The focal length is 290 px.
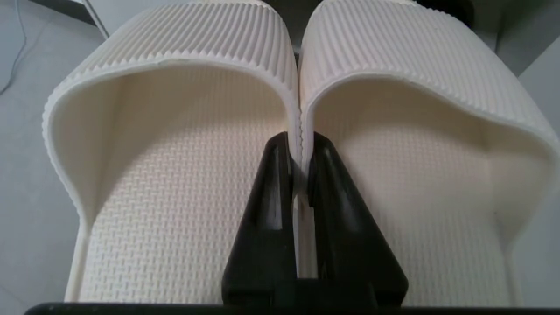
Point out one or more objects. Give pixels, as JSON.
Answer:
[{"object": "white slippers", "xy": [176, 175]}]

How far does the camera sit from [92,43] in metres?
1.11

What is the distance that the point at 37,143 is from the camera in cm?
91.5
